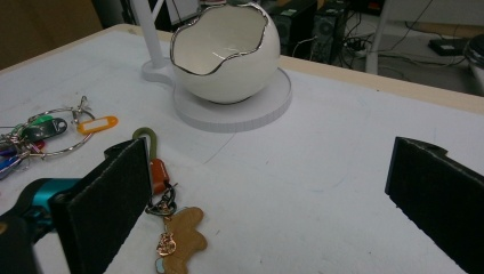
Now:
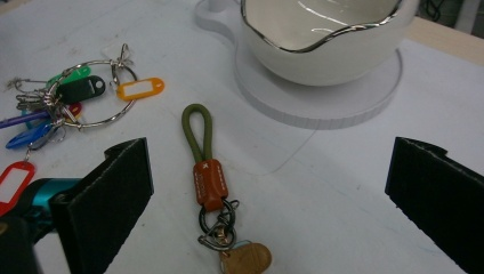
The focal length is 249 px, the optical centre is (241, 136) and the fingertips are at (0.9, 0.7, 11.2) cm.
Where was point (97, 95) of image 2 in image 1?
[60, 133]
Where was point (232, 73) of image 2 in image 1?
[171, 106]
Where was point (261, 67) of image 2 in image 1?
[192, 96]
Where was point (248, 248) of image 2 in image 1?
[185, 211]
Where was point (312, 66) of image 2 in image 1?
[220, 84]
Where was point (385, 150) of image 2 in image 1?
[287, 137]
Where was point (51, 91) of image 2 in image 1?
[18, 133]
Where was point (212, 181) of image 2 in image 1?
[157, 172]
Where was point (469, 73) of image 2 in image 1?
[337, 87]
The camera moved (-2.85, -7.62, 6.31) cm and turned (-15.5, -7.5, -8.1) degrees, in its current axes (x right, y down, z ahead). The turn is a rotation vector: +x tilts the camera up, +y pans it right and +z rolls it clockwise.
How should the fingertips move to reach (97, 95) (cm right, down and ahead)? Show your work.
Match in image 1: (60, 133)
Lens distortion: small
Corrected for the turn = (60, 133) rotated by (15.5, 7.5, 8.1) degrees = (105, 44)
Disparity in y = 44 - 95 = -51 px
Pixels from centre = 44 - 136 = -92 px
Depth = (focal length * move down - pixels from centre * move ahead) / disparity = (249 * (-7.62) - (-92) * 6.31) / (-51) = (-1897.38 - (-580.52)) / (-51) = -1316.86 / (-51) = 25.8 cm
Right of the camera = (x - centre x) * depth / focal length = (97 - 241) * 25.8 / 249 = -14.9 cm
Down from the camera = (y - centre y) * depth / focal length = (95 - 136) * 25.8 / 249 = -4.2 cm
Offset = (right, down, depth) - fingertips = (-14.9, -4.2, 25.8) - (0.9, 0.7, 11.2) = (-15.8, -4.9, 14.6) cm
Between the fingers? no
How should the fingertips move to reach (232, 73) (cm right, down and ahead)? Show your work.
Match in image 1: (171, 106)
Lens distortion: small
Corrected for the turn = (171, 106) rotated by (15.5, 7.5, 8.1) degrees = (211, 27)
Disparity in y = 27 - 73 = -46 px
Pixels from centre = 27 - 136 = -109 px
Depth = (focal length * move down - pixels from centre * move ahead) / disparity = (249 * (-7.62) - (-109) * 6.31) / (-46) = (-1897.38 - (-687.79)) / (-46) = -1209.59 / (-46) = 26.3 cm
Right of the camera = (x - centre x) * depth / focal length = (232 - 241) * 26.3 / 249 = -1.0 cm
Down from the camera = (y - centre y) * depth / focal length = (73 - 136) * 26.3 / 249 = -6.7 cm
Offset = (right, down, depth) - fingertips = (-1.0, -6.7, 26.3) - (0.9, 0.7, 11.2) = (-1.9, -7.4, 15.1) cm
Between the fingers? no
